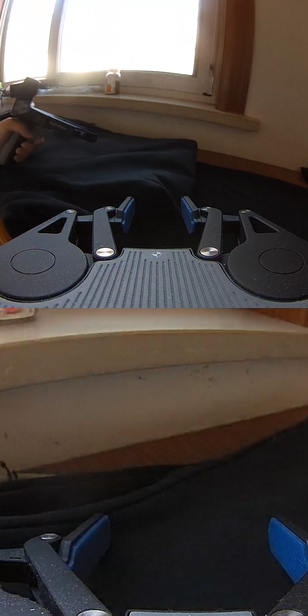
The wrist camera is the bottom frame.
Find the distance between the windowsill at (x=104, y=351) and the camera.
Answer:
198 mm
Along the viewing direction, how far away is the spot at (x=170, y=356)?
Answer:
226 mm
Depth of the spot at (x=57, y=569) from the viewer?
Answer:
83 mm
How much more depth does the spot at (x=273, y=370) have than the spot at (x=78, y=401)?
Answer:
107 mm
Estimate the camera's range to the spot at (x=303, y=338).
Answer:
298 mm
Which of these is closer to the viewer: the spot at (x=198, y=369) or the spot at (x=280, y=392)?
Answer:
The spot at (x=198, y=369)
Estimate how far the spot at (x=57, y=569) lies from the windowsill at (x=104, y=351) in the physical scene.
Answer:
151 mm
